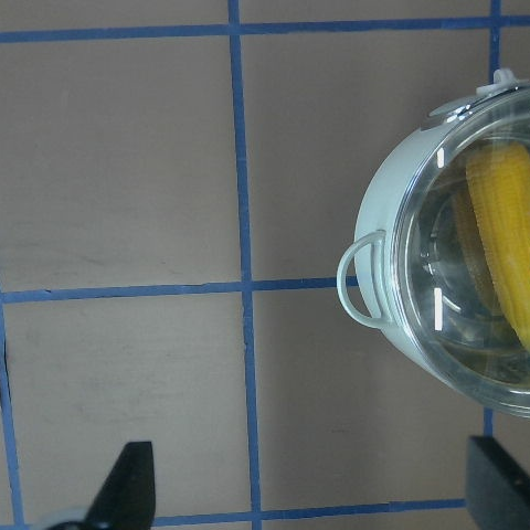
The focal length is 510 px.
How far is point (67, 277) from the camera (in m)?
0.489
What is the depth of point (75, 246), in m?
0.486
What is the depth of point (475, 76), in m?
0.479
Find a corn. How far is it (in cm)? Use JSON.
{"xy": [501, 179], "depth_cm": 39.7}
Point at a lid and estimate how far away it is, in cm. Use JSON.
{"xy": [504, 271], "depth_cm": 41.7}
